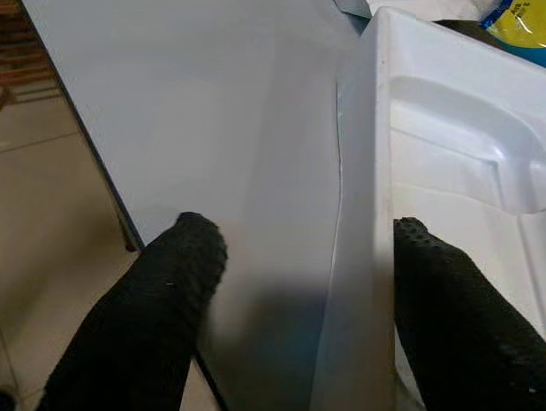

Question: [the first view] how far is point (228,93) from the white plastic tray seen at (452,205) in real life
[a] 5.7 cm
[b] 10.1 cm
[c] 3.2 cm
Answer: b

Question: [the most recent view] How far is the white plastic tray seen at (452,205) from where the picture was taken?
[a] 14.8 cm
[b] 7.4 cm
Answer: a

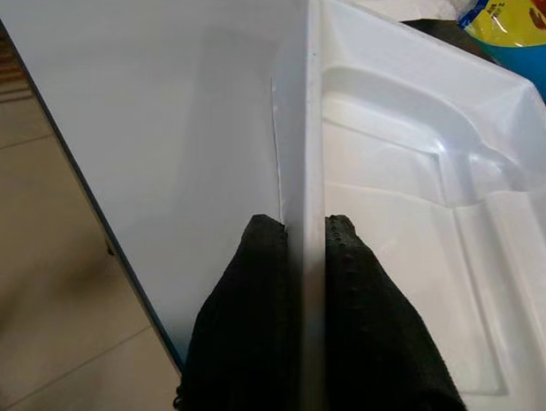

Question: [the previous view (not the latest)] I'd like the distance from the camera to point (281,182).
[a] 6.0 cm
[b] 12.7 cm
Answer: b

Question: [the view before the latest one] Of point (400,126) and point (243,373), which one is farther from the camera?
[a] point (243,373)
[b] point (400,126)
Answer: b

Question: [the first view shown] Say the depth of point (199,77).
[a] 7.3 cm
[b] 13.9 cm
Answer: b

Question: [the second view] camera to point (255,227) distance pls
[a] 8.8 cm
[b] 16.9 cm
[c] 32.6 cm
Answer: a

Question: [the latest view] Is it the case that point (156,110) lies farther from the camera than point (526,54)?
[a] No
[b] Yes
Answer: a

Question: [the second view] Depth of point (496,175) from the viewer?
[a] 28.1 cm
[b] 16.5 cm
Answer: b

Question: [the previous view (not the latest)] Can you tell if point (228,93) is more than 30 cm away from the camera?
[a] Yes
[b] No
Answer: b

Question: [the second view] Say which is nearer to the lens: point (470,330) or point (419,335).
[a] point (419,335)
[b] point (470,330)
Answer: a

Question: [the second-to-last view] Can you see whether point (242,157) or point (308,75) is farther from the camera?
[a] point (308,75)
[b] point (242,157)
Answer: a

